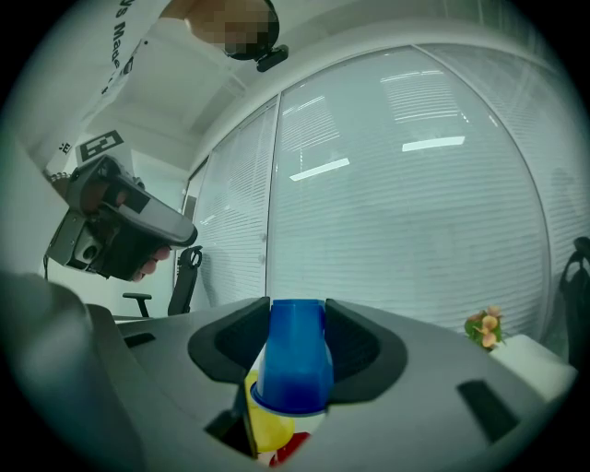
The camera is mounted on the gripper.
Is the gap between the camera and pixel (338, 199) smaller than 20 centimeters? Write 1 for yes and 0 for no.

0

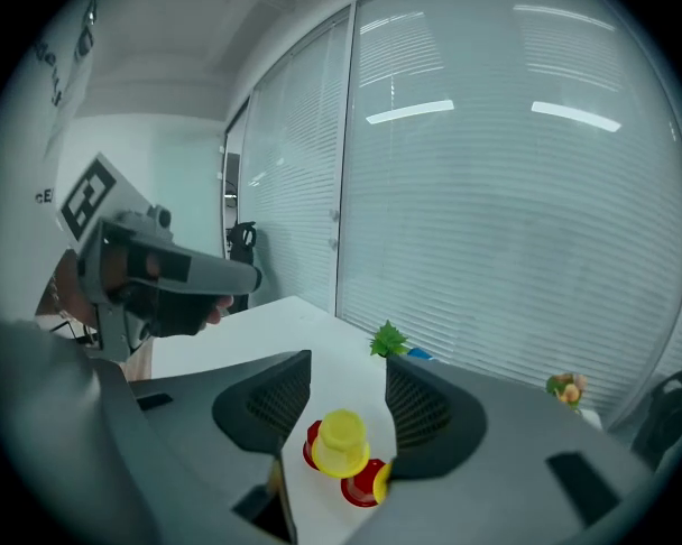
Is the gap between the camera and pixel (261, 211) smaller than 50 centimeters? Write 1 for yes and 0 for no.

0

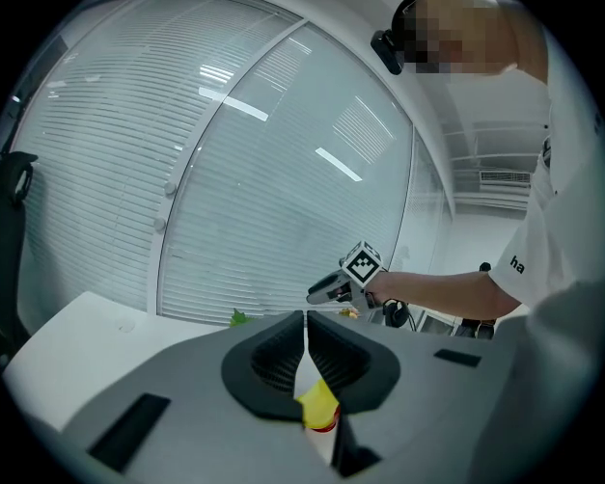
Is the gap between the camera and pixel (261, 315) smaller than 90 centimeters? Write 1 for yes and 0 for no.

1

